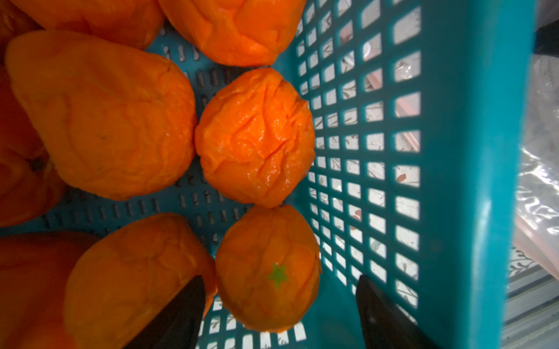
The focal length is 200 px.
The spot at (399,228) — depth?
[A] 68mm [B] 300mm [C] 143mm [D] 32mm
A
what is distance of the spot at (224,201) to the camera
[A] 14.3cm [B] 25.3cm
A
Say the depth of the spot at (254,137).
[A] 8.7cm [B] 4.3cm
A
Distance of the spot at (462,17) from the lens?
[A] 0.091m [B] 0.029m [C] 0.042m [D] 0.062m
C
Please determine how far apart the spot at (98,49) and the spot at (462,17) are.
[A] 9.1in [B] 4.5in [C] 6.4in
B
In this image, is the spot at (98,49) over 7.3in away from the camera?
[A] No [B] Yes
A
